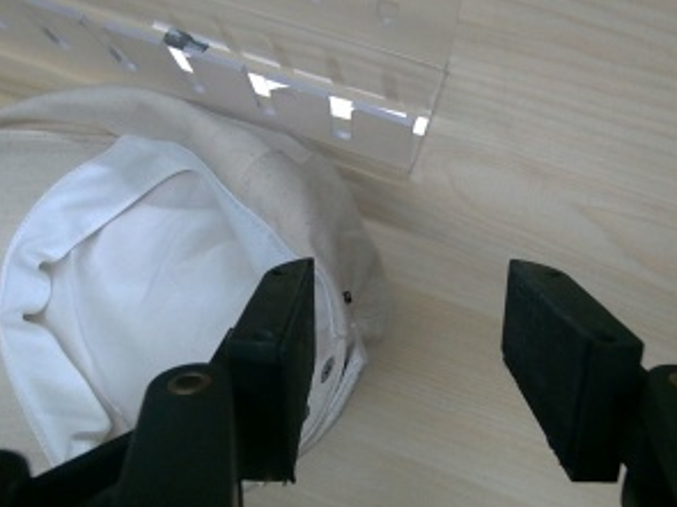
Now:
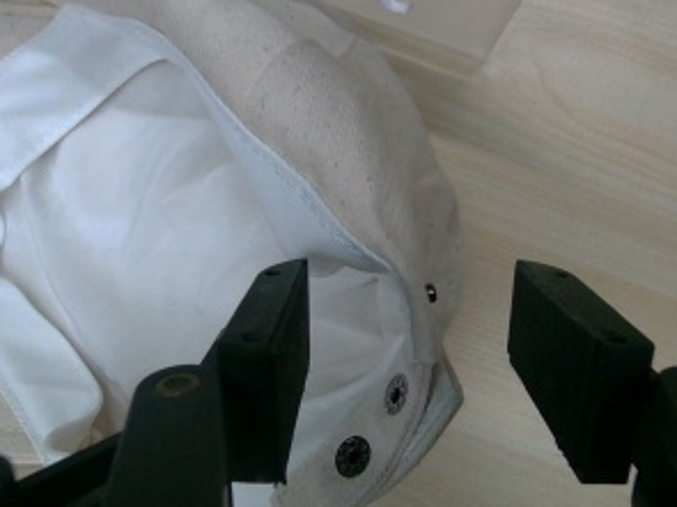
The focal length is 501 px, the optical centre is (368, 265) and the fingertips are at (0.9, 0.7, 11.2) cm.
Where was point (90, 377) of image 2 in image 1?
[102, 411]
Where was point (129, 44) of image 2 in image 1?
[163, 160]
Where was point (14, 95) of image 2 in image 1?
[76, 194]
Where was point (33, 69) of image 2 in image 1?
[93, 177]
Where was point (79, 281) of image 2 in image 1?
[104, 331]
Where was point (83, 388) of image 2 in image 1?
[95, 419]
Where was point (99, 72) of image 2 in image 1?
[139, 179]
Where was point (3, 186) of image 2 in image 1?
[57, 258]
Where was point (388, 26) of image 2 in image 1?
[341, 149]
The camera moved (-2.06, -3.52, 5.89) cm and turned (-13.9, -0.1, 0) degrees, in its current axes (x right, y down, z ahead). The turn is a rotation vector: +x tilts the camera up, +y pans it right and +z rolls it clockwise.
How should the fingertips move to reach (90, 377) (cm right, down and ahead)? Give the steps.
Match in image 1: (102, 411)
Lens distortion: small
Without the rotation = (102, 411) rotated by (13.9, 0.1, 0) degrees = (113, 285)
Shift in y = 285 - 377 = -92 px
Pixels from centre = 285 - 265 = 20 px
Depth = (focal length * move down - pixels from centre * move ahead) / shift = (501 * (-3.52) - 20 * 5.89) / (-92) = (-1763.52 - 117.8) / (-92) = -1881.32 / (-92) = 20.4 cm
Right of the camera = (x - centre x) * depth / focal length = (90 - 368) * 20.4 / 501 = -11.3 cm
Down from the camera = (y - centre y) * depth / focal length = (377 - 265) * 20.4 / 501 = 4.6 cm
Offset = (right, down, depth) - fingertips = (-11.3, 4.6, 20.4) - (0.9, 0.7, 11.2) = (-12.2, 3.9, 9.2) cm
Would the fingertips close on that exact spot? no
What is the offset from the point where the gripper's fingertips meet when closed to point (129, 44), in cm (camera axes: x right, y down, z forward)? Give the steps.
Match in image 1: (163, 160)
Lens distortion: small
Without the rotation = (163, 160) rotated by (13.9, 0.1, 0) degrees = (146, 24)
Shift in y = 24 - 44 = -20 px
Pixels from centre = 24 - 265 = -241 px
Depth = (focal length * move down - pixels from centre * move ahead) / shift = (501 * (-3.52) - (-241) * 5.89) / (-20) = (-1763.52 - (-1419.49)) / (-20) = -344.03 / (-20) = 17.2 cm
Right of the camera = (x - centre x) * depth / focal length = (129 - 368) * 17.2 / 501 = -8.2 cm
Down from the camera = (y - centre y) * depth / focal length = (44 - 265) * 17.2 / 501 = -7.6 cm
Offset = (right, down, depth) - fingertips = (-8.2, -7.6, 17.2) - (0.9, 0.7, 11.2) = (-9.1, -8.3, 6.0) cm
Would the fingertips close on that exact spot? no
